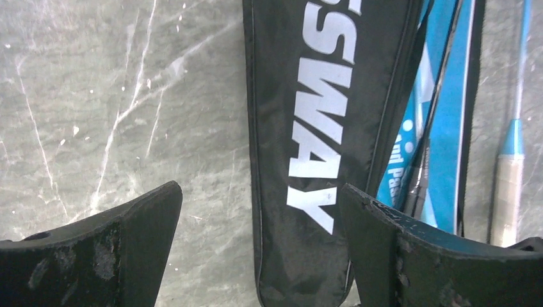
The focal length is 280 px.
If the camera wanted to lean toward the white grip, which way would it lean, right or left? right
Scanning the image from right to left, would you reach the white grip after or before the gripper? before
